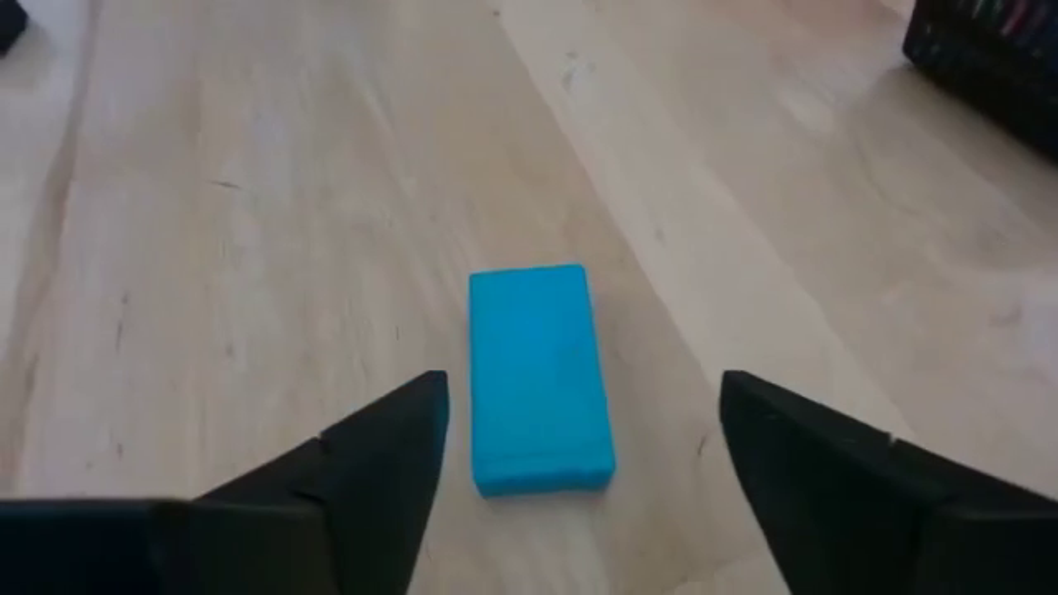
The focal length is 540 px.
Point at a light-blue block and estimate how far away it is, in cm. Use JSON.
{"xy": [541, 440], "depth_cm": 13.1}
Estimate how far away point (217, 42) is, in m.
0.255
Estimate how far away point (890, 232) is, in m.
0.188
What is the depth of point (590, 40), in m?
0.254
